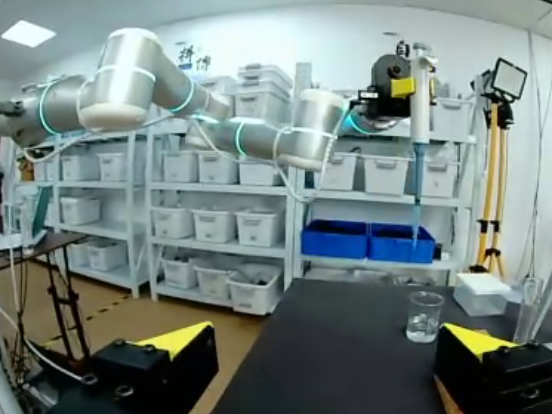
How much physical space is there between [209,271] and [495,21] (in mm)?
3263

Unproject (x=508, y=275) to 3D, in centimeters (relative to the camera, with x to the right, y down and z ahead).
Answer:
(198.2, 59.5, 210.0)

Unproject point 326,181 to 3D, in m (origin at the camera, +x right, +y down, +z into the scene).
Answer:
(0.311, -0.163, 1.923)

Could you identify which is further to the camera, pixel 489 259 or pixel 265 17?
pixel 265 17

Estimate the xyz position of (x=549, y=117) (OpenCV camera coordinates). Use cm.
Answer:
(238.3, -85.3, 189.6)

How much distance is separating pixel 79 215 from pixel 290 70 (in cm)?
238.4

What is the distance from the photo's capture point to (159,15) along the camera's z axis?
2.60 meters

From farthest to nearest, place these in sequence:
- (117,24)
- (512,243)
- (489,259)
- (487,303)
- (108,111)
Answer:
(117,24) > (512,243) > (489,259) > (487,303) > (108,111)

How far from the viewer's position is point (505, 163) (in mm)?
1774

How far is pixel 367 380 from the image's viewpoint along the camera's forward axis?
1.293 ft

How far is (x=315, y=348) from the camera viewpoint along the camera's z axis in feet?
1.63

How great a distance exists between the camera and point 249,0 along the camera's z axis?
240.6 cm

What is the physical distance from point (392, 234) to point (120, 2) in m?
3.22

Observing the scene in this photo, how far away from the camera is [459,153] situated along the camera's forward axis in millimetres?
1996

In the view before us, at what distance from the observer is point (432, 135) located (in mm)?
1736

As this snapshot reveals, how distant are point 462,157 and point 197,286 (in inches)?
89.60

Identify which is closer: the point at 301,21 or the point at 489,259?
the point at 489,259

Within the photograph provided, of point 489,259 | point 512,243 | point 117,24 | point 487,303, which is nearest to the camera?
point 487,303

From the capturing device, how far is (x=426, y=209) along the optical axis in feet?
7.49

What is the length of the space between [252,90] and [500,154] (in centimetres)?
178.2

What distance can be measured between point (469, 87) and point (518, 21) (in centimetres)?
92.2

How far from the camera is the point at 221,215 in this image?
217.2cm

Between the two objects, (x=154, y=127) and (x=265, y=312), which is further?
(x=154, y=127)
